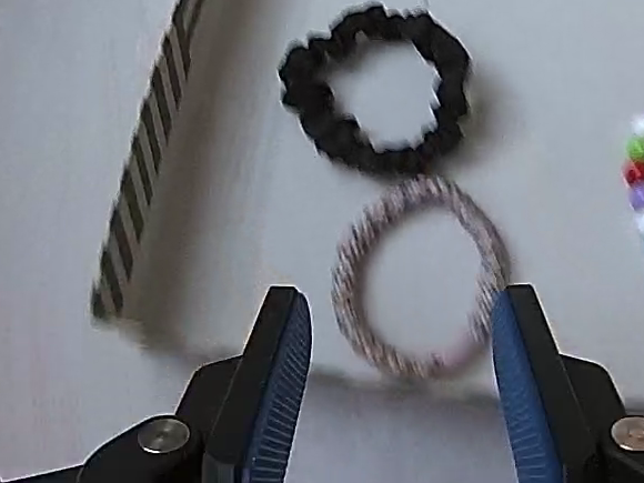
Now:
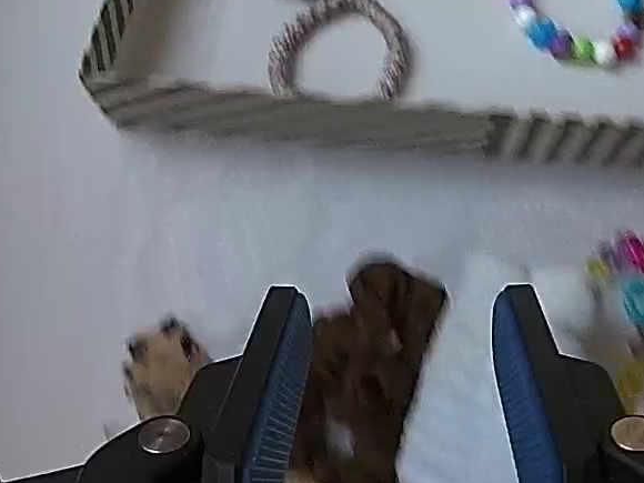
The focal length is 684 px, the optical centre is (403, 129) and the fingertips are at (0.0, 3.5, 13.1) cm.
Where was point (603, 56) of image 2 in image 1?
out of view
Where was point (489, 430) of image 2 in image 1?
out of view
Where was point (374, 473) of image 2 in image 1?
out of view
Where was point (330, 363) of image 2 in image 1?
out of view
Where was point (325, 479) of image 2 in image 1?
out of view
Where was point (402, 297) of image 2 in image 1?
out of view
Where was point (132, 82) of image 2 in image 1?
[157, 330]
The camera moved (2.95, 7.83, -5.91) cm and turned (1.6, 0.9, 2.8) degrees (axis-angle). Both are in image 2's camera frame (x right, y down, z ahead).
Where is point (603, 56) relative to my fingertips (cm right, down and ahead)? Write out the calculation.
Match in image 1: out of view, so can't triangulate
Depth ≈ 26.7 cm
Right of the camera ≈ 8.1 cm
Down from the camera ≈ -3.0 cm
From the fingertips = (right, down, depth) − fingertips = (8.1, -3.0, 26.7) − (0.0, 3.5, 13.1) = (8.1, -6.5, 13.6) cm
Would closing now pinch that exact spot? no
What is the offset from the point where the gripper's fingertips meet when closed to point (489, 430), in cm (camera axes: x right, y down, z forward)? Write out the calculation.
Match in image 1: out of view, so can't triangulate
Depth ≈ 16.8 cm
Right of the camera ≈ 2.3 cm
Down from the camera ≈ 8.0 cm
From the fingertips = (right, down, depth) − fingertips = (2.3, 8.0, 16.8) − (0.0, 3.5, 13.1) = (2.3, 4.5, 3.7) cm
Would closing now pinch that exact spot? no
